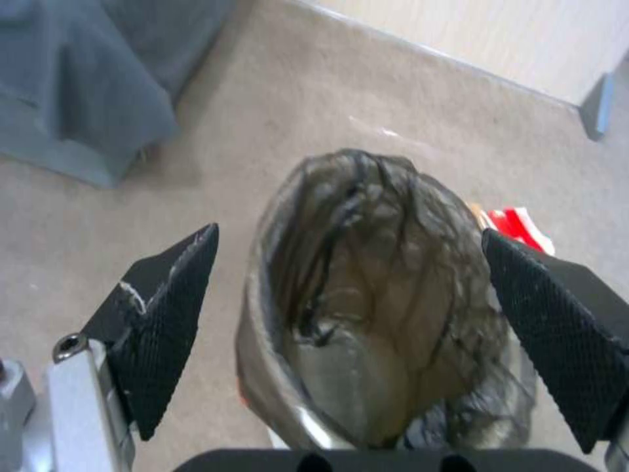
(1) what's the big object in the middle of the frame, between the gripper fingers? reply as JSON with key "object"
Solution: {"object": "bin"}
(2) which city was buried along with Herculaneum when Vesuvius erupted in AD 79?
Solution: Pompeii was buried in that eruption.
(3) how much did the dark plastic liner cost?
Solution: Can't tell the price from a photo.
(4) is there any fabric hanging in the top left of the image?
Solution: Yes, there's a grey-blue cloth draped there.
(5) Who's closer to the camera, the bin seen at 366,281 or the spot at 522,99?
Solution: The bin seen at 366,281.
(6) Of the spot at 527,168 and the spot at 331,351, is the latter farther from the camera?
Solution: No.
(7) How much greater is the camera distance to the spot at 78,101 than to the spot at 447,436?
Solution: 12.3 cm.
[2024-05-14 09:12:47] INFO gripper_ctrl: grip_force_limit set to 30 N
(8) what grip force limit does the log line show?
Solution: The grip force limit was set to 30 N.
